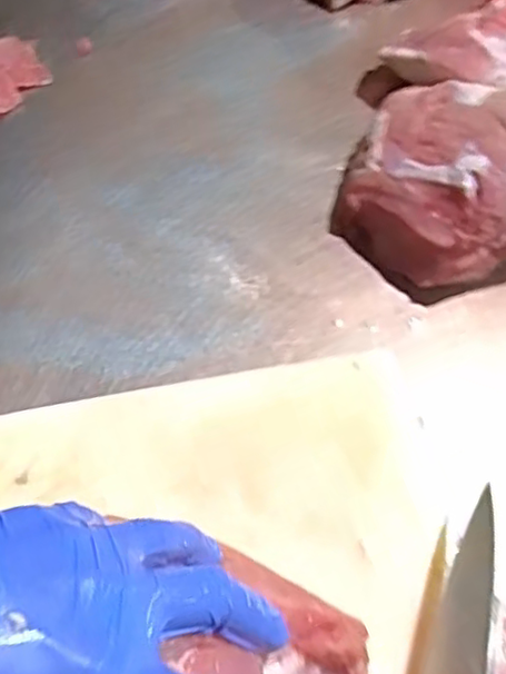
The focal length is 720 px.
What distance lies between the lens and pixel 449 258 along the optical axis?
0.56m

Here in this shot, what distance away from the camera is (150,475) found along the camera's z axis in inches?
14.86

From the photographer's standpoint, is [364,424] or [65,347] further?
[65,347]

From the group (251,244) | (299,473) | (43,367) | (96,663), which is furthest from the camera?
(251,244)

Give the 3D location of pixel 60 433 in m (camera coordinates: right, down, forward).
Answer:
(-0.105, 0.052, 0.388)

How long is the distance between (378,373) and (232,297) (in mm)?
213

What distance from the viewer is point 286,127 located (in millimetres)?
696

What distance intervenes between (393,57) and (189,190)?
0.23 meters

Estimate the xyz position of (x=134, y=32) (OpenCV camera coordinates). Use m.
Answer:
(-0.129, -0.329, 0.772)

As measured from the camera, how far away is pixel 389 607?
0.35 m

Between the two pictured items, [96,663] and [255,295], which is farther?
[255,295]

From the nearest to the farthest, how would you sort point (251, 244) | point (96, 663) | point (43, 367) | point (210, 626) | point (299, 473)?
point (96, 663) < point (210, 626) < point (299, 473) < point (43, 367) < point (251, 244)

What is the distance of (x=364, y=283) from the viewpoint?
0.61 metres

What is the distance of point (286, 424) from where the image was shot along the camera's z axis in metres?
0.39

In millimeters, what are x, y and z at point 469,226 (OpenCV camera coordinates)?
(163, -84, 557)

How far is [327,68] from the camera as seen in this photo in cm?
73.6

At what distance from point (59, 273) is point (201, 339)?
0.14 m

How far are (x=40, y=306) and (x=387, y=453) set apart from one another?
0.34 m

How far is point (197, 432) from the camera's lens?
1.277 ft

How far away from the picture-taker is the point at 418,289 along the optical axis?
0.59 meters

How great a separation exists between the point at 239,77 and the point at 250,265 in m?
0.24

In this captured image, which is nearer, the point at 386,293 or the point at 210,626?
the point at 210,626

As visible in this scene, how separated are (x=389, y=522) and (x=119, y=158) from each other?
0.45 metres
